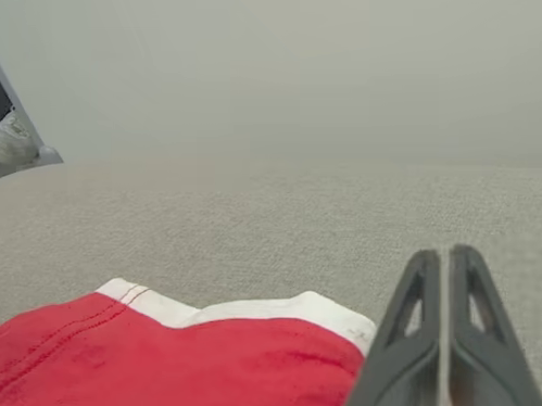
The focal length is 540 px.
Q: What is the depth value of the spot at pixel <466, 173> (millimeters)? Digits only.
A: 402
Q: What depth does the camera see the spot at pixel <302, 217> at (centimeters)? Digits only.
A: 39.9
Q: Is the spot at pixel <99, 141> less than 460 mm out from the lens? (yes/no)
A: No.
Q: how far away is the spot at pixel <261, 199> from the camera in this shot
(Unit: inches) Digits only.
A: 17.6
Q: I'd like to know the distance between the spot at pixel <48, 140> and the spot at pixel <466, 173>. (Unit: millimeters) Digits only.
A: 959
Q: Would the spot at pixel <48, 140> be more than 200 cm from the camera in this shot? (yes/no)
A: No.
